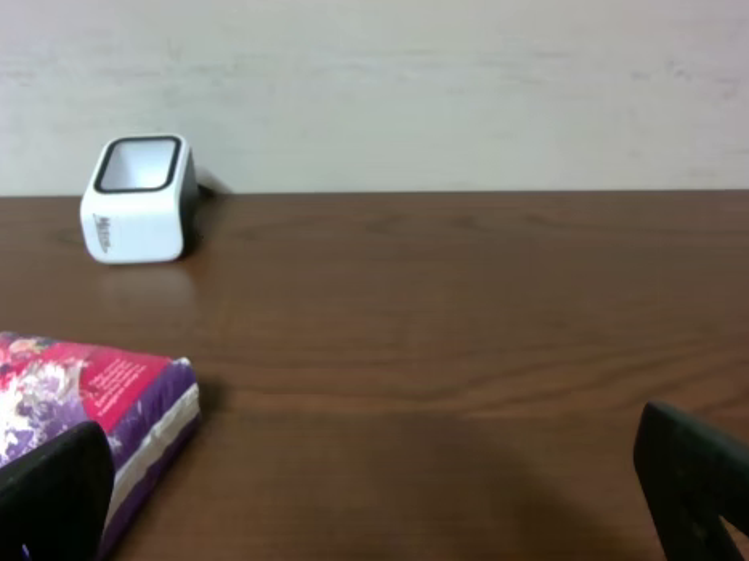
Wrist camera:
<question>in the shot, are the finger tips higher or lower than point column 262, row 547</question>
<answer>higher</answer>
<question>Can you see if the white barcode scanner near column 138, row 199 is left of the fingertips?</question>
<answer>yep</answer>
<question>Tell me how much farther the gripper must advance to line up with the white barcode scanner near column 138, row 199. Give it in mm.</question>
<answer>368 millimeters</answer>
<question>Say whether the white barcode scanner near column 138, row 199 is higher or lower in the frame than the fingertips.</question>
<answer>higher</answer>
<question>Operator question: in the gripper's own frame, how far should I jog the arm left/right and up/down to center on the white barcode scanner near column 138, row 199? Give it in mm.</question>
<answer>left 198 millimeters and down 62 millimeters</answer>
